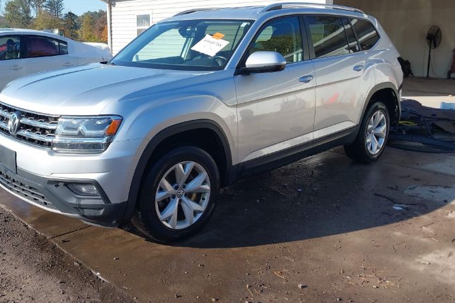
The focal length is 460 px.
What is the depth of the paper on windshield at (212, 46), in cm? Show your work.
Edges: (191, 49), (229, 41)
Actual span ≈ 35.7 cm
Apparent span = √((229 − 191)² + (49 − 41)²) = 39 px
Distance = focal length × actual span / apparent span = 460 × 35.7 / 39 = 421.1 cm
